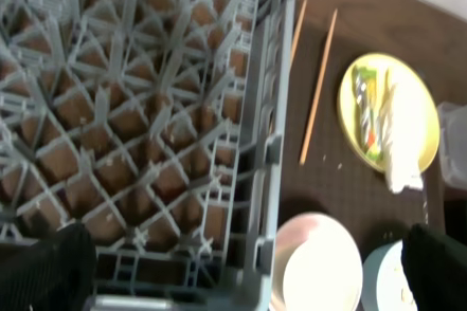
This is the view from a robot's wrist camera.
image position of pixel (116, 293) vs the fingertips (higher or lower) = lower
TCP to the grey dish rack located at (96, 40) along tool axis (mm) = 294
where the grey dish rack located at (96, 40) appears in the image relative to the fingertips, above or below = above
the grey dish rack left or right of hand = left
